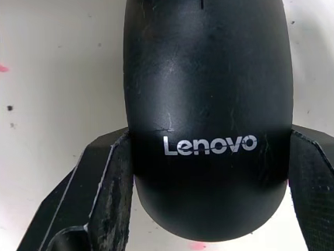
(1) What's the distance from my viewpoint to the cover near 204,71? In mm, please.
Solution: 83mm
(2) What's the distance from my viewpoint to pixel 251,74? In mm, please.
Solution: 84mm
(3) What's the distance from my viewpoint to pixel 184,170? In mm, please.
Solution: 83mm
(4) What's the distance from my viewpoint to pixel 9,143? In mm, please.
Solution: 141mm
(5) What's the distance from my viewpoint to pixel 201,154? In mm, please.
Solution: 81mm
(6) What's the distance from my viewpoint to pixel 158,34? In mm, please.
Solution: 87mm
